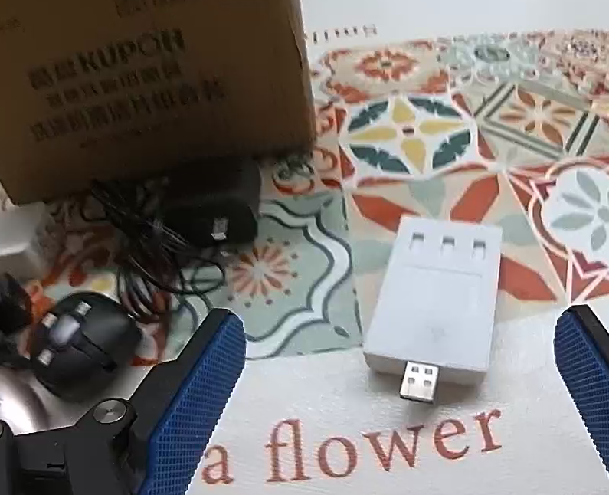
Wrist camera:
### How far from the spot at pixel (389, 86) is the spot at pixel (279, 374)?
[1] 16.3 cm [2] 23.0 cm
2

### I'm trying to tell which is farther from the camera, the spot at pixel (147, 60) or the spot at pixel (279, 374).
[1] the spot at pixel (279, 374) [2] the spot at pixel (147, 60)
2

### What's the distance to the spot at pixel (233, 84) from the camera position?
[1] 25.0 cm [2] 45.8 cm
1

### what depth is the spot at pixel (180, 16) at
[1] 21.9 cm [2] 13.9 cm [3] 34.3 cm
1

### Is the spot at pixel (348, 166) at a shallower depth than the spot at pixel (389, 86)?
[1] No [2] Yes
2

